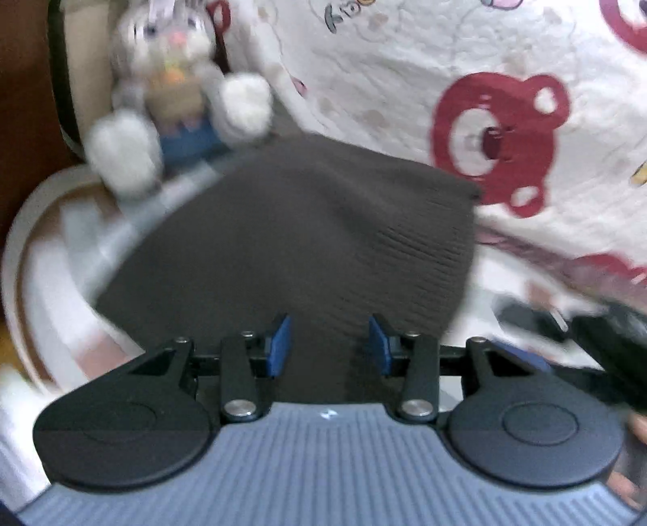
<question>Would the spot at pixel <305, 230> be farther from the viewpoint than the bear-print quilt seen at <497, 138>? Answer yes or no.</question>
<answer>no</answer>
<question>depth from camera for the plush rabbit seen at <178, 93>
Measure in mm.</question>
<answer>334 millimeters</answer>
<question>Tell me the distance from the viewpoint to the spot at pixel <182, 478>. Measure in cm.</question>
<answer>3.9 centimeters</answer>
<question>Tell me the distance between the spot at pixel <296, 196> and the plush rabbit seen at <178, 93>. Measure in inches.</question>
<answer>10.3 inches</answer>
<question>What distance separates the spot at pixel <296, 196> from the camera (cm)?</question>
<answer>23.9 centimeters</answer>
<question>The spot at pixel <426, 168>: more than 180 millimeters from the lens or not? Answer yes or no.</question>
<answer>yes</answer>
